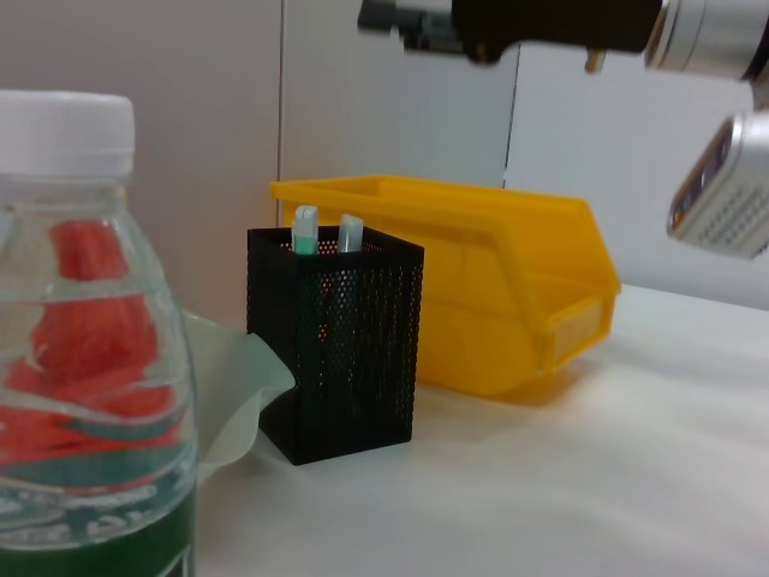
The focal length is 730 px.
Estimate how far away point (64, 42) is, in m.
0.408
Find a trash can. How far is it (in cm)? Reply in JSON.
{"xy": [505, 302], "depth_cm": 43.6}
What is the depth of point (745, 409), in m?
0.480
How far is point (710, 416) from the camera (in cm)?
46.5
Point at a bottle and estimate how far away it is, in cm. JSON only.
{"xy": [84, 362], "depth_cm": 16.1}
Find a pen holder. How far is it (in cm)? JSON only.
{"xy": [338, 362], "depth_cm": 36.6}
